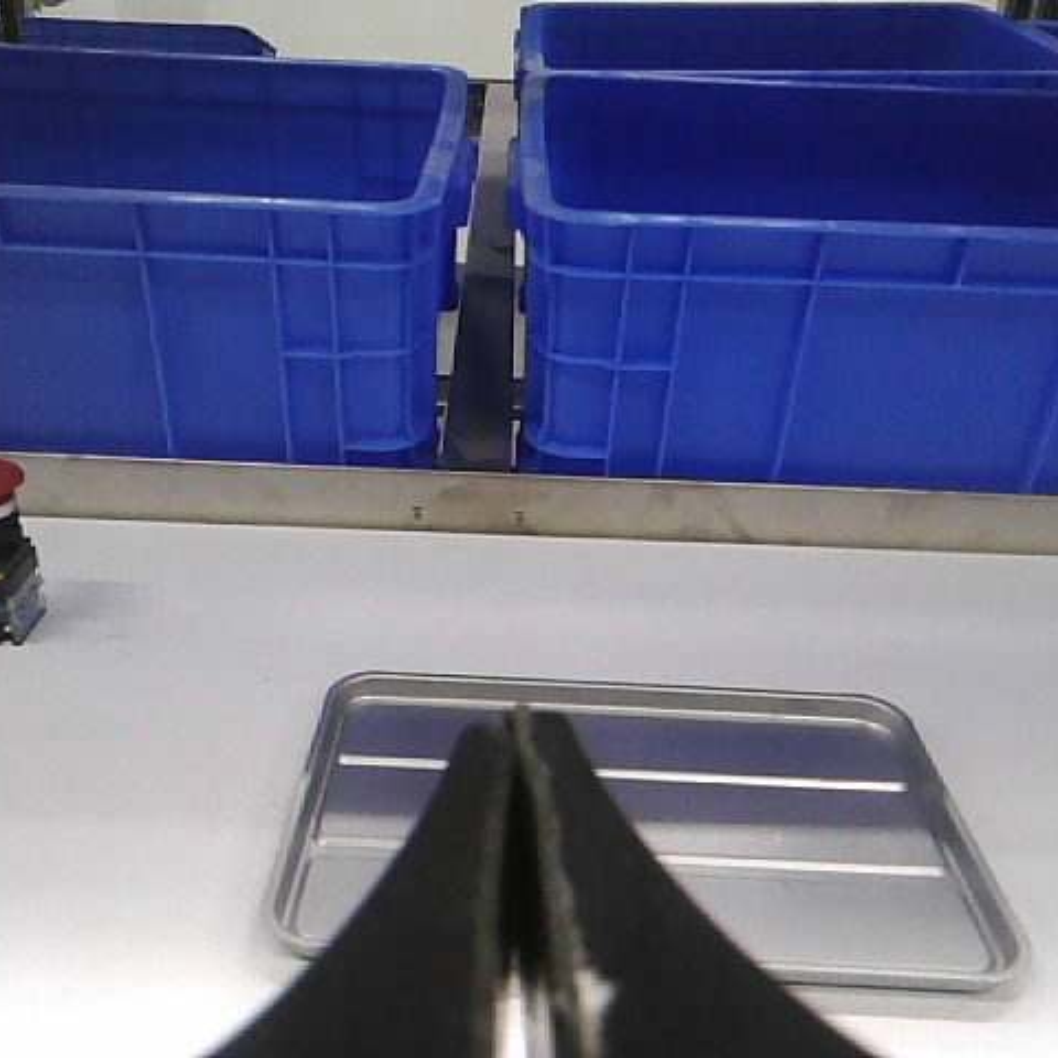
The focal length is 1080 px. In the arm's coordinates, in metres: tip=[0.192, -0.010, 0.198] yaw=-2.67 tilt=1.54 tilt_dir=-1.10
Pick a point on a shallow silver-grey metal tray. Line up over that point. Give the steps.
Shallow silver-grey metal tray: at (799, 814)
Going straight down, the gripper lands: below the picture
Offset right in the picture: about 0.113 m
Offset up in the picture: about 0.229 m
Picture right, in the arm's axes = (cos(yaw), sin(yaw)) = (cos(-2.67), sin(-2.67)) = (-0.891, -0.454)
Picture up, in the arm's axes = (-sin(yaw), cos(yaw)) = (0.454, -0.891)
Move = offset right * picture right + offset up * picture up = 0.113 * (-0.891, -0.454) + 0.229 * (0.454, -0.891) = (0.003, -0.255) m
New position = tip + move = (0.192, -0.010) + (0.003, -0.255) = (0.195, -0.265) m
Distance to move = sqrt(0.003^2 + (-0.255)^2) = 0.255 m
Already lined up (within 0.02 m)? 0.255 >= 0.02, so no
